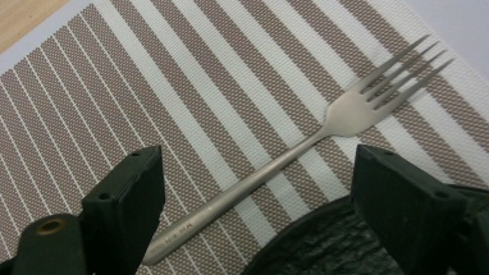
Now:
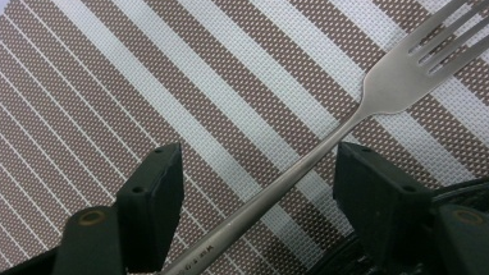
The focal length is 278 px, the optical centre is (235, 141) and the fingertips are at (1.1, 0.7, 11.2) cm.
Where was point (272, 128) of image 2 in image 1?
[254, 136]
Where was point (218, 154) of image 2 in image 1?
[209, 150]
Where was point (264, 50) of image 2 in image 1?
[257, 78]
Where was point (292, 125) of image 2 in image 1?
[270, 136]
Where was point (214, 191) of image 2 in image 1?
[201, 180]
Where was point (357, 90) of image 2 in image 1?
[322, 116]
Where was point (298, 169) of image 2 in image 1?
[269, 170]
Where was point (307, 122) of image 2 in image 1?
[282, 135]
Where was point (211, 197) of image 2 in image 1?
[198, 185]
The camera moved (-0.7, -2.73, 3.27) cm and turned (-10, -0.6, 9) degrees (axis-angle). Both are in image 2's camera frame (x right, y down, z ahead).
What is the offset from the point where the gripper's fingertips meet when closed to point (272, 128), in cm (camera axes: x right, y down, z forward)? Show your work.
Same point in image 1: (254, 136)
Lens distortion: small
With the camera's turn undone = (254, 136) rotated by (10, 0.6, -9) degrees = (252, 84)
Parallax in y = 84 - 128 = -44 px
Pixels from centre = 84 - 141 = -57 px
Depth = (focal length * move down - pixels from centre * move ahead) / parallax = (278 * (-2.73) - (-57) * 3.27) / (-44) = (-758.94 - (-186.39)) / (-44) = -572.55 / (-44) = 13.0 cm
Right of the camera = (x - centre x) * depth / focal length = (272 - 235) * 13.0 / 278 = 1.7 cm
Down from the camera = (y - centre y) * depth / focal length = (128 - 141) * 13.0 / 278 = -0.6 cm
From the fingertips = (right, down, depth) - fingertips = (1.7, -0.6, 13.0) - (1.1, 0.7, 11.2) = (0.6, -1.3, 1.8) cm
Between the fingers? no
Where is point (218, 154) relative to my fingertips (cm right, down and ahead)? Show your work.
Same point in image 1: (209, 150)
Lens distortion: small
With the camera's turn undone = (209, 150) rotated by (10, 0.6, -9) degrees = (210, 105)
Parallax in y = 105 - 154 = -49 px
Pixels from centre = 105 - 141 = -36 px
Depth = (focal length * move down - pixels from centre * move ahead) / parallax = (278 * (-2.73) - (-36) * 3.27) / (-49) = (-758.94 - (-117.72)) / (-49) = -641.22 / (-49) = 13.1 cm
Right of the camera = (x - centre x) * depth / focal length = (218 - 235) * 13.1 / 278 = -0.8 cm
Down from the camera = (y - centre y) * depth / focal length = (154 - 141) * 13.1 / 278 = 0.6 cm
From the fingertips = (right, down, depth) - fingertips = (-0.8, 0.6, 13.1) - (1.1, 0.7, 11.2) = (-1.9, -0.1, 1.9) cm
Between the fingers? no
